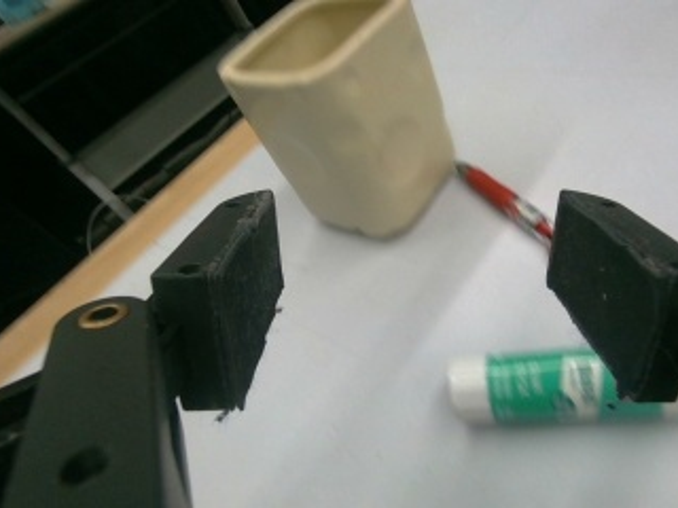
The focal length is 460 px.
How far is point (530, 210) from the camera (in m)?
0.235
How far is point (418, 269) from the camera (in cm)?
24.6
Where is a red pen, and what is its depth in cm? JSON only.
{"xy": [515, 206], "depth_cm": 24.0}
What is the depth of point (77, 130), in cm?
137.5
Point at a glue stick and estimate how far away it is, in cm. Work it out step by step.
Pixel: (530, 386)
Edges: (567, 350), (570, 420)
Apparent size = sqrt((570 - 567)^2 + (420 - 350)^2) = 70 px
Real size: about 2.4 cm
Distance = focal length * real size / apparent size = 460 * 2.4 / 70 = 15.8 cm
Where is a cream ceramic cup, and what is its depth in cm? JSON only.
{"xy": [327, 77], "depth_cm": 19.0}
